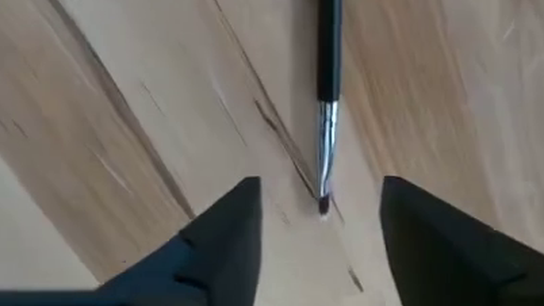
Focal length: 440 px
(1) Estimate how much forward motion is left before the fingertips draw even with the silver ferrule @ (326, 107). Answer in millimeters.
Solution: 20
